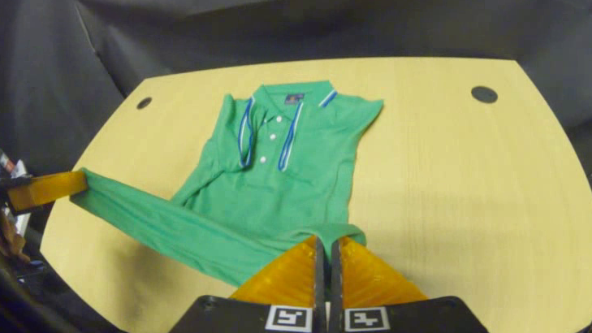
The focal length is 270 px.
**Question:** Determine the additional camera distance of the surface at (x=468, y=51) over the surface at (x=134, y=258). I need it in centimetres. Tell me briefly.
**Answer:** 9.1 cm, approximately.

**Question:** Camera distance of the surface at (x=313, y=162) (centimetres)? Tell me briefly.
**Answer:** Its depth is about 38.1 cm.

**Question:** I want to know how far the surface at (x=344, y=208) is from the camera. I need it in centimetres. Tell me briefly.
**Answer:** Estimated at 33.0 cm.

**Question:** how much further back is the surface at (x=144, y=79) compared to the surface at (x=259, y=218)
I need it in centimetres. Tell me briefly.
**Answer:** 50.9 cm farther.

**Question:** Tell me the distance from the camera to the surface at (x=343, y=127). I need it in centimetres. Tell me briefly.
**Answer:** 40.6 cm, roughly.

